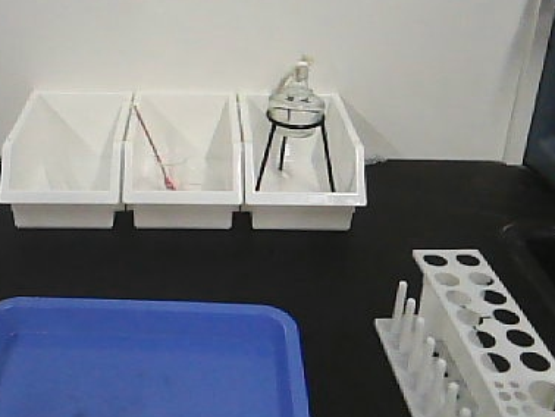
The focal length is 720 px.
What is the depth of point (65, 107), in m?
1.10
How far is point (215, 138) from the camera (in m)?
1.12
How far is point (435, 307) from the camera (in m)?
0.75
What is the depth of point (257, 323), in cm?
76.6
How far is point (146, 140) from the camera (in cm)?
110.6
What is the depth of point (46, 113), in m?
1.10
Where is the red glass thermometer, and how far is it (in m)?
(169, 182), 1.039 m
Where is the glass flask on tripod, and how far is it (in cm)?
(297, 109), 100.5 cm
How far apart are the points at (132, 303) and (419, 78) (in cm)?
58.2
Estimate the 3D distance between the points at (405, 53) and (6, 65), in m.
0.60
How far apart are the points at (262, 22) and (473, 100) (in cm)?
35.3
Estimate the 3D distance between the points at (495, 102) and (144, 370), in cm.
70.6
